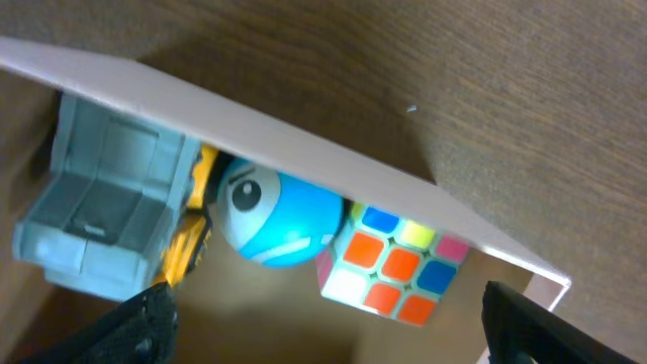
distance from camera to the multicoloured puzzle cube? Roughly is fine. ~6 inches.
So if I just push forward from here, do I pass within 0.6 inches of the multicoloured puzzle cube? No.
